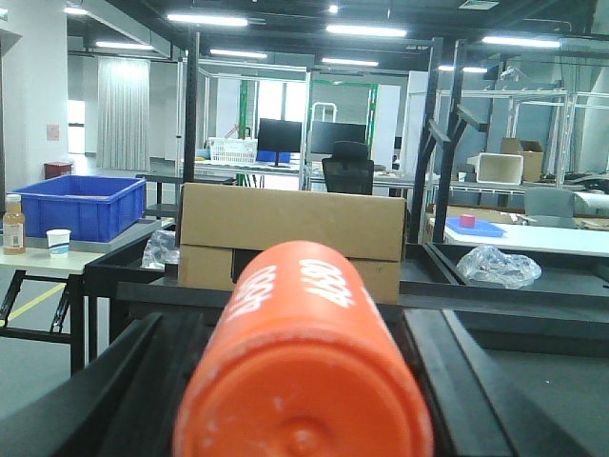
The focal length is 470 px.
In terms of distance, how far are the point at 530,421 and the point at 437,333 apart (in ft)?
0.081

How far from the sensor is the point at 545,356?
3.097 ft

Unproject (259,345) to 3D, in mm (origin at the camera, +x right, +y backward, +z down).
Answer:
(-6, -77, 22)

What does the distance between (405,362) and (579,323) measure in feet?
3.362

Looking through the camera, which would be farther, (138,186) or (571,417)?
(138,186)

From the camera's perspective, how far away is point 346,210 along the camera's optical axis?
95.2cm

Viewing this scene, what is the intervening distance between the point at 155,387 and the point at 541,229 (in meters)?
2.613

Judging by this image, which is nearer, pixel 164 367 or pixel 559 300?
pixel 164 367

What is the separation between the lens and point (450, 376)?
0.270 feet

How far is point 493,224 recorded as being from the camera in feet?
7.753

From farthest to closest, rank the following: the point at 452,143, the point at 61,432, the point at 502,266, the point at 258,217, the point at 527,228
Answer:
the point at 527,228 → the point at 452,143 → the point at 502,266 → the point at 258,217 → the point at 61,432

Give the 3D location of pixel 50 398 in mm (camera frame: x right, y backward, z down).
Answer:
(-39, -76, 30)

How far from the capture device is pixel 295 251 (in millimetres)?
133

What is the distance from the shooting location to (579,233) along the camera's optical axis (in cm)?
235.7

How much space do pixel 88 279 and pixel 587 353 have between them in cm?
123.3

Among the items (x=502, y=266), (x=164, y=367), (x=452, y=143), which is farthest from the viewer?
(x=452, y=143)

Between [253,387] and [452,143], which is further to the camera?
[452,143]

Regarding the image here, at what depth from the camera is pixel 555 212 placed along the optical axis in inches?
128.10

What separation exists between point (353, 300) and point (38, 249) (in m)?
1.594

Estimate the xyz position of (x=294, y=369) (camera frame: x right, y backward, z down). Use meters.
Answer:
(0.000, -0.077, 0.026)

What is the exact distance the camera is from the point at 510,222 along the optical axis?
3.143 m

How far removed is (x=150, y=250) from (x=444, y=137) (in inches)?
38.97

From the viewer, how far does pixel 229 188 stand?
94.2cm
